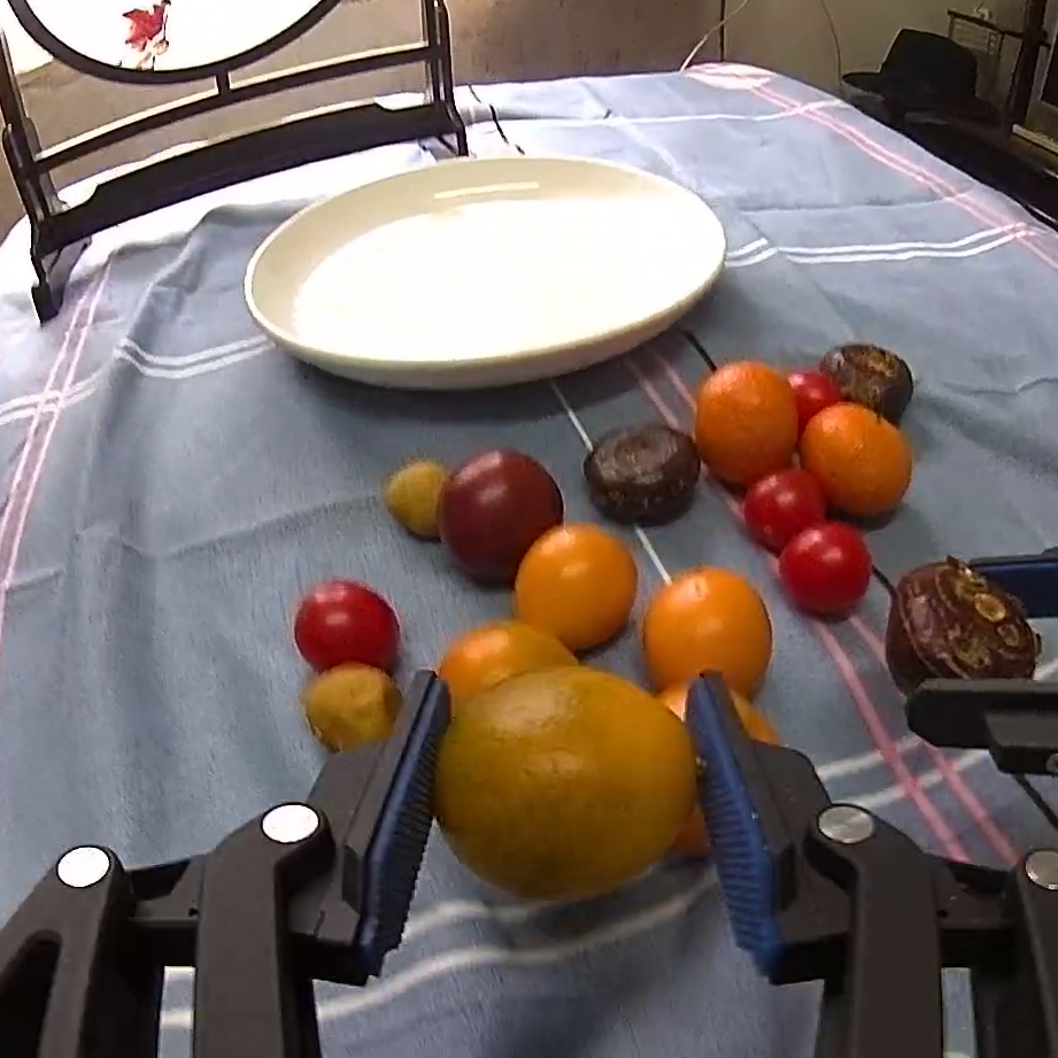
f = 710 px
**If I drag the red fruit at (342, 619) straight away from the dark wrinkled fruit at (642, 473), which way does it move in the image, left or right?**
left

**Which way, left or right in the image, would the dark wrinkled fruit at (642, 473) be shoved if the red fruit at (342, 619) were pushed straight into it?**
right

